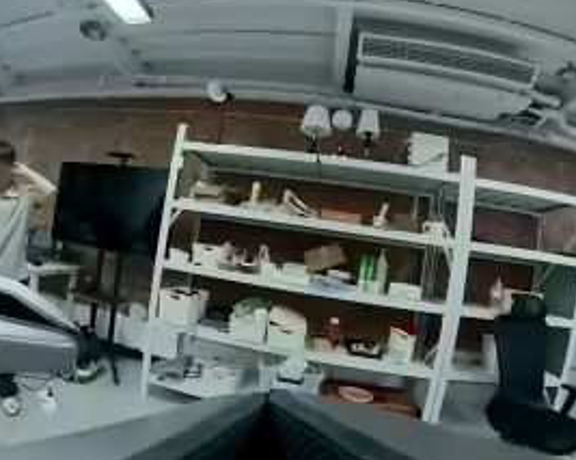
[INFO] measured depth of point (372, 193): 259 centimeters
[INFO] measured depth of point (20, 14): 207 centimeters
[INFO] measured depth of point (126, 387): 212 centimeters
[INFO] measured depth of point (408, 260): 256 centimeters
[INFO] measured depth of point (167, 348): 262 centimeters
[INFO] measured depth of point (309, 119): 213 centimeters
